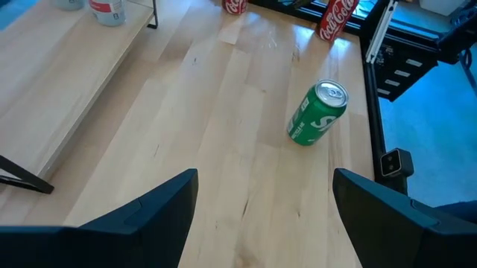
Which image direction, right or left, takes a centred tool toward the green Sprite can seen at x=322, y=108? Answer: Right.
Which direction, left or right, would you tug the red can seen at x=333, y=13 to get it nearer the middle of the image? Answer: Left.
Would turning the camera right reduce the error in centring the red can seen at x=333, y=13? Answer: Yes.
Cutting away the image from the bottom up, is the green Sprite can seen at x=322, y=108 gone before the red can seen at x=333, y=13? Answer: Yes.
